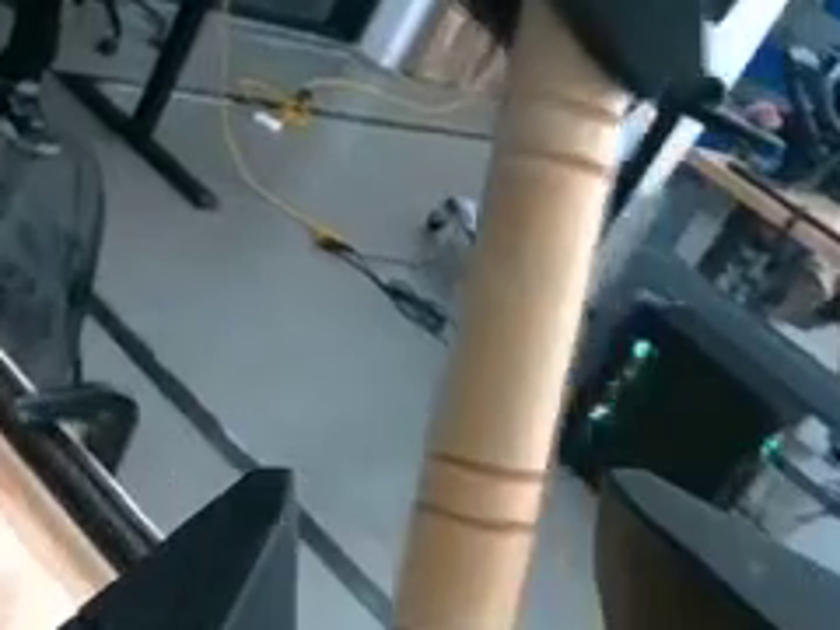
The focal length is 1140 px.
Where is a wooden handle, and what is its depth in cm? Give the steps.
Position in the image: (558, 127)
Edge pixels: (461, 318), (570, 341)
Apparent span = sqrt((570 - 461)^2 + (341 - 318)^2) = 111 px
True span ≈ 1.6 cm
Depth = focal length * true span / apparent span = 1140 * 1.6 / 111 = 16.4 cm
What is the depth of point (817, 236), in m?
2.713
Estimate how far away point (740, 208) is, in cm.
300.6
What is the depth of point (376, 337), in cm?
318.2
